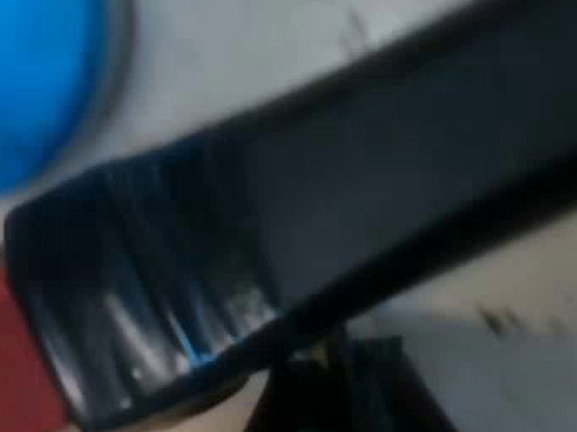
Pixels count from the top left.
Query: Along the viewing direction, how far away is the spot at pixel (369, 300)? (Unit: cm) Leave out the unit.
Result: 9.7
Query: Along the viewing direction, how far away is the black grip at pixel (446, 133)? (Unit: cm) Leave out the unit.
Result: 8.9
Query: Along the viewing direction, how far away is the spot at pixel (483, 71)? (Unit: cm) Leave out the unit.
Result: 8.8
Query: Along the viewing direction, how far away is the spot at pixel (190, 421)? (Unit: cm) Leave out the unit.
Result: 13.0
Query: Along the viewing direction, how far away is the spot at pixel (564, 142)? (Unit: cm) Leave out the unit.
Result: 8.6
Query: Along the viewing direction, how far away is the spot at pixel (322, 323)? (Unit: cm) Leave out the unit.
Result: 9.7
